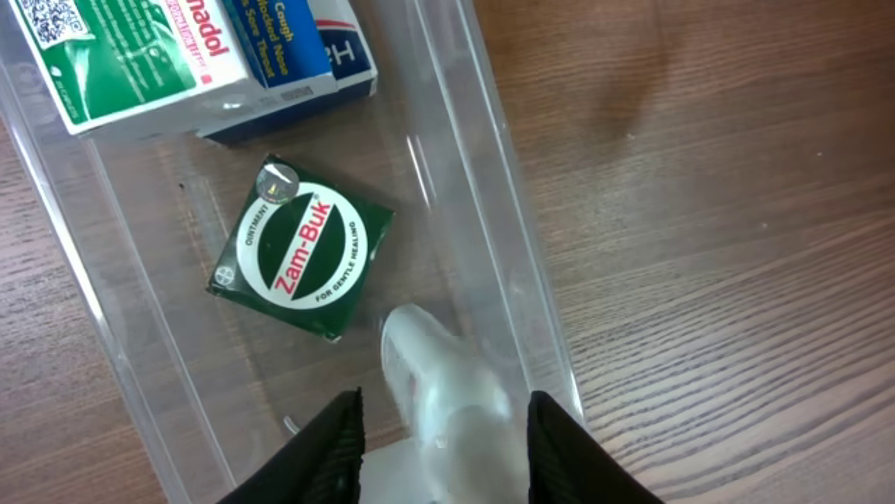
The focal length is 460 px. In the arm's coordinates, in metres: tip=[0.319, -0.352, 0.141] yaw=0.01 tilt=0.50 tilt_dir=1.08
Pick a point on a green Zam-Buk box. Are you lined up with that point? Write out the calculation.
Green Zam-Buk box: pixel (301, 248)
Going straight down, the gripper lands at: (375, 310)
Offset right in the image ≈ -0.036 m
Offset up in the image ≈ 0.033 m
Image right, in the arm's axes = (cos(yaw), sin(yaw)) = (cos(0.01), sin(0.01)) = (1.000, 0.010)
Image up, in the arm's axes = (-sin(yaw), cos(yaw)) = (-0.010, 1.000)
Move = offset right × image right + offset up × image up = -0.036 × (1.000, 0.010) + 0.033 × (-0.010, 1.000) = (-0.036, 0.033) m
New position = tip + move = (0.319, -0.352) + (-0.036, 0.033) = (0.283, -0.319) m
Distance to move = √((-0.036)² + 0.033²) = 0.049 m
Lined up (within 0.02 m)? 0.049 ≥ 0.02, so no
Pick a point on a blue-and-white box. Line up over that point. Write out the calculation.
Blue-and-white box: pixel (301, 58)
Going straight down, the gripper lands at: (375, 310)
Offset right in the image ≈ -0.033 m
Offset up in the image ≈ 0.099 m
Image right, in the arm's axes = (cos(yaw), sin(yaw)) = (cos(0.01), sin(0.01)) = (1.000, 0.010)
Image up, in the arm's axes = (-sin(yaw), cos(yaw)) = (-0.010, 1.000)
Move = offset right × image right + offset up × image up = -0.033 × (1.000, 0.010) + 0.099 × (-0.010, 1.000) = (-0.034, 0.099) m
New position = tip + move = (0.319, -0.352) + (-0.034, 0.099) = (0.285, -0.253) m
Distance to move = √((-0.034)² + 0.099²) = 0.105 m
Lined up before moving (within 0.02 m)? 0.105 ≥ 0.02, so no
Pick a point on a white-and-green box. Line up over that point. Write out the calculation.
White-and-green box: pixel (127, 49)
Going straight down, the gripper lands at: (375, 310)
Offset right in the image ≈ -0.076 m
Offset up in the image ≈ 0.088 m
Image right, in the arm's axes = (cos(yaw), sin(yaw)) = (cos(0.01), sin(0.01)) = (1.000, 0.010)
Image up, in the arm's axes = (-sin(yaw), cos(yaw)) = (-0.010, 1.000)
Move = offset right × image right + offset up × image up = -0.076 × (1.000, 0.010) + 0.088 × (-0.010, 1.000) = (-0.077, 0.087) m
New position = tip + move = (0.319, -0.352) + (-0.077, 0.087) = (0.242, -0.265) m
Distance to move = √((-0.077)² + 0.087²) = 0.116 m
Lined up before moving (within 0.02 m)? 0.116 ≥ 0.02, so no
